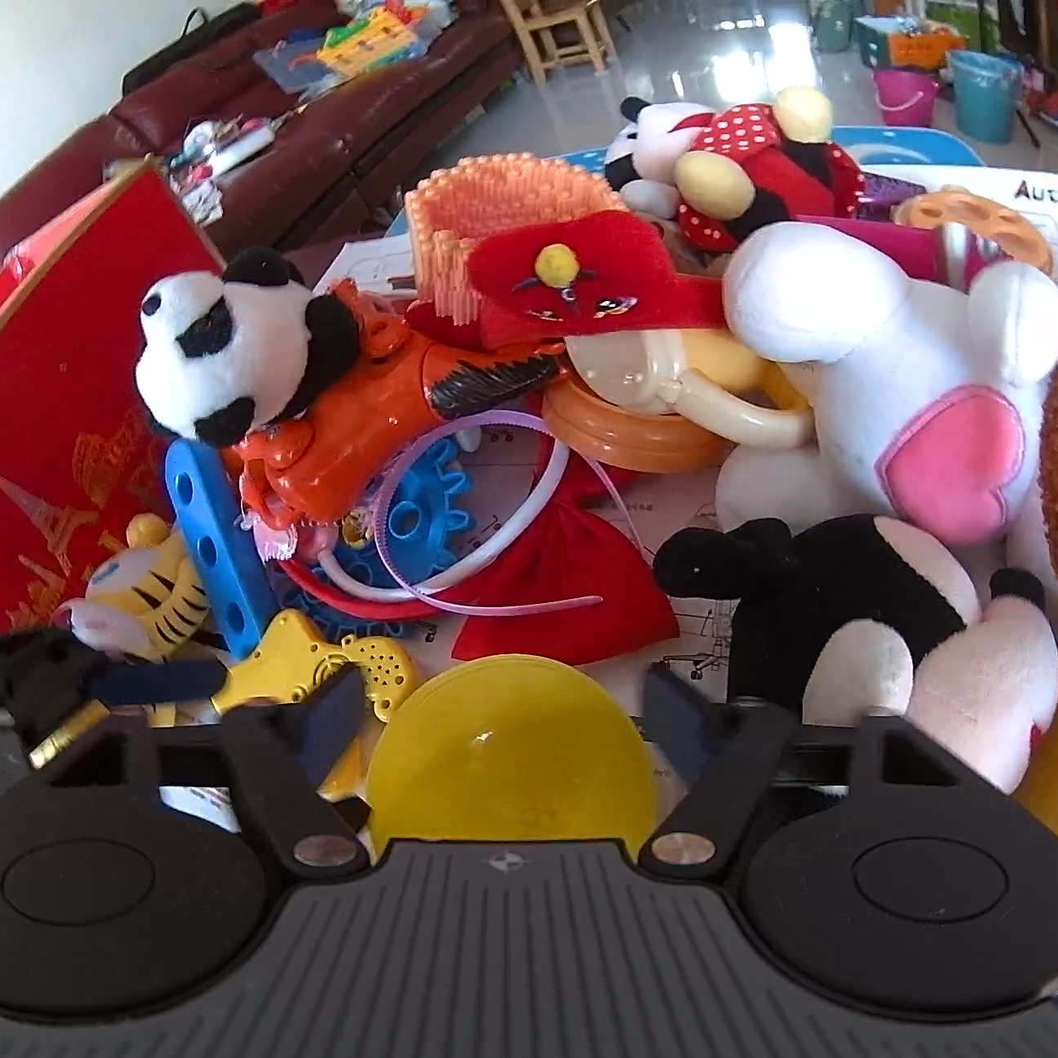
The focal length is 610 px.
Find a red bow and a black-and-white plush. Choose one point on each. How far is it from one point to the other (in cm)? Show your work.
Red bow: at (570, 562), depth ≈ 25.2 cm
Black-and-white plush: at (855, 603), depth ≈ 13.8 cm
Gap in the image plane ≈ 6.4 cm
Depth gap = 25.2 − 13.8 = 11.4 cm
Straight-line distance = √(gap in the image plane² + depth gap²) = √(6.4² + 11.4²) = 13.1 cm
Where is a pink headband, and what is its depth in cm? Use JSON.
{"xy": [385, 510], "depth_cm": 28.1}
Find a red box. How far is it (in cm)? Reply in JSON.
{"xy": [9, 456], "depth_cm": 28.0}
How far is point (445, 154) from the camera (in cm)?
190.1
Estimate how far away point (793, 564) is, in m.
0.155
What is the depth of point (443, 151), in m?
1.912
